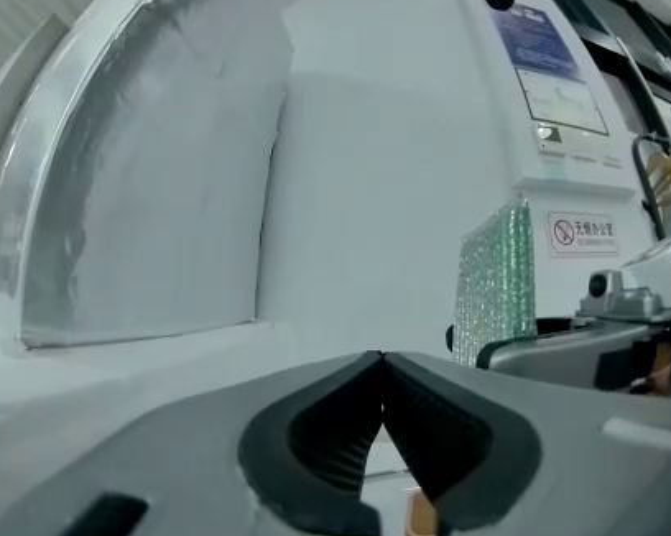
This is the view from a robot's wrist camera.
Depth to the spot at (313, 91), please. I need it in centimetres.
Close to 57.1 cm.
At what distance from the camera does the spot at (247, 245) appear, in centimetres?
43.7 cm or so.
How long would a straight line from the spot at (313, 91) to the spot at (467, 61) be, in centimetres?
About 48.3 cm apart.
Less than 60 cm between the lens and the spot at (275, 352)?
yes
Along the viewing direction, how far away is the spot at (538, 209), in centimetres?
The camera is 45.6 cm from the spot at (538, 209).
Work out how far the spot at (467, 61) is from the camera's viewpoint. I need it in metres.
The camera is 0.523 m from the spot at (467, 61).
